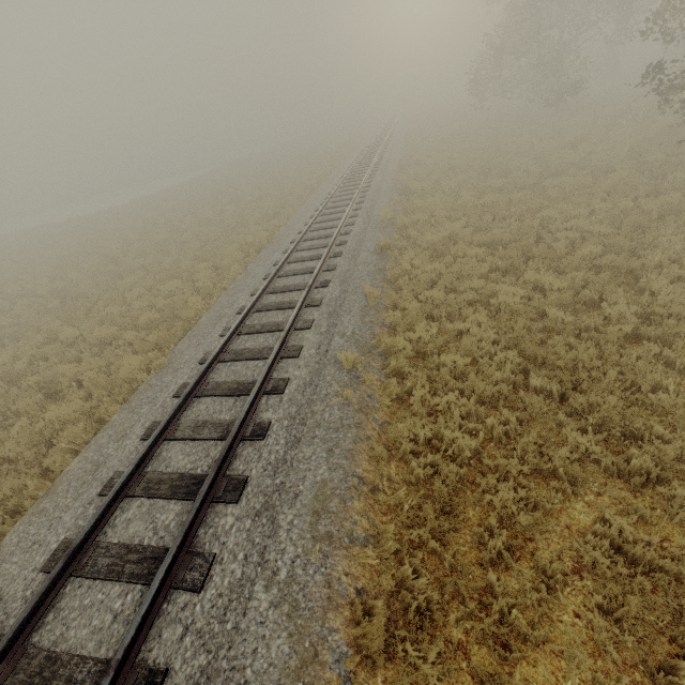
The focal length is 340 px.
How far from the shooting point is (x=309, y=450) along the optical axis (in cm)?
553

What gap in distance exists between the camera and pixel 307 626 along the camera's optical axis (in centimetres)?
367

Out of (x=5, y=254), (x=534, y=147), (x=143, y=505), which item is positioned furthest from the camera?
(x=5, y=254)

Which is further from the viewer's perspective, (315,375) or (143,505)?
(315,375)

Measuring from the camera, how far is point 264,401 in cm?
647

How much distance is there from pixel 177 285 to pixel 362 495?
1216 centimetres

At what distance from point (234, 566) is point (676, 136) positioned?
23.0 metres

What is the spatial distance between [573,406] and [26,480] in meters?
9.89

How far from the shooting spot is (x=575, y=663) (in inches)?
125

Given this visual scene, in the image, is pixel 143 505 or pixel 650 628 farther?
pixel 143 505

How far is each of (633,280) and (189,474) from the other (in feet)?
33.6

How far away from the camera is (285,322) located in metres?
8.64

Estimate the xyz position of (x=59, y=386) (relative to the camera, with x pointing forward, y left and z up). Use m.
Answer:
(9.27, 7.67, -1.20)

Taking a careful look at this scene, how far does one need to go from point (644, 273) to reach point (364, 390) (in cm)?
716

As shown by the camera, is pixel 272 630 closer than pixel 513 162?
Yes

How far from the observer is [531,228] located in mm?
10922

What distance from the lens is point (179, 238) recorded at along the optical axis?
2048 centimetres

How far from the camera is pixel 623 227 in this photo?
934 cm

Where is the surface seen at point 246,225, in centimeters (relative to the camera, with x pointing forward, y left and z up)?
(1964, 549, 672)

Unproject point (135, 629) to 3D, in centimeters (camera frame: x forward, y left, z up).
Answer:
(363, 220, -305)

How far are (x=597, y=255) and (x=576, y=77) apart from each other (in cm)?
2492

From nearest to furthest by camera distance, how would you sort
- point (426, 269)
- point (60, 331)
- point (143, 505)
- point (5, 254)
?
point (143, 505) < point (426, 269) < point (60, 331) < point (5, 254)

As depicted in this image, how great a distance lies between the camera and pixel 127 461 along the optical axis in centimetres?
595
